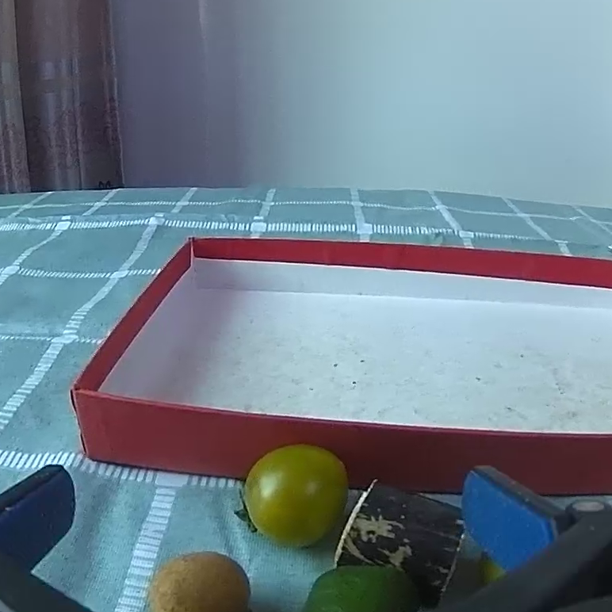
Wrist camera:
### Camera distance of the green fruit at (358, 600)? Answer in m. Tell me briefly.
Measured from the camera, the green fruit at (358, 600) is 0.140 m away.

### Camera distance of the tan round fruit at (200, 590)? Answer in m. Tell me briefly.
Measured from the camera, the tan round fruit at (200, 590) is 0.151 m away.

### Camera distance of the red tray? Answer in m. Tell me briefly.
Measured from the camera, the red tray is 0.203 m away.

### Camera distance of the green tomato? Answer in m. Tell me briefly.
Measured from the camera, the green tomato is 0.183 m away.

### open gripper how much for the green tomato? Answer in m. Tell me briefly.
From the image, the width of the green tomato is estimated at 0.035 m.

